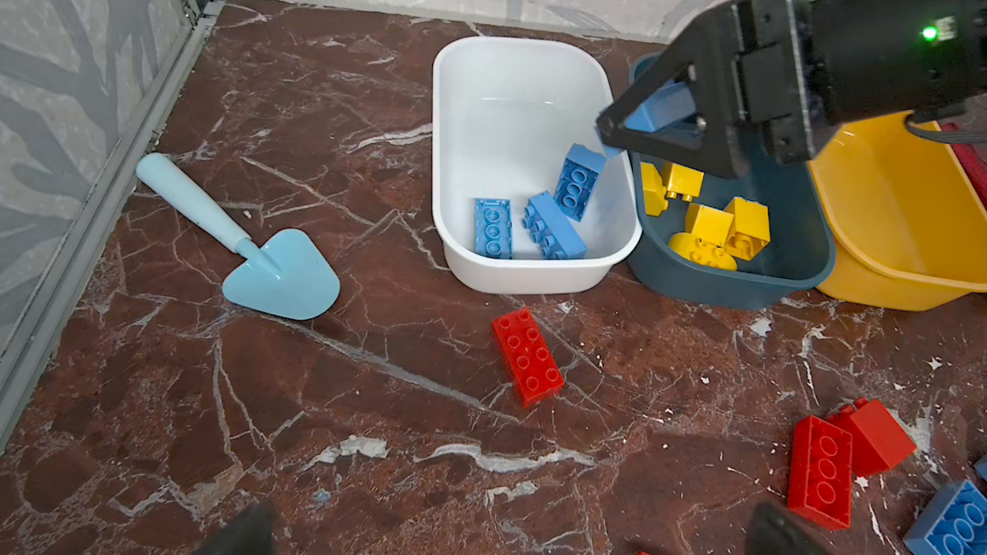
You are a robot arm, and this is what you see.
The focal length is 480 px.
Of the yellow tub at (901, 279) and the pale blue trowel at (277, 279), the object with the smaller distance to the gripper's fingertips is the pale blue trowel.
direction to move the pale blue trowel at (277, 279) to reach the dark teal tub at (730, 279), left or right: right
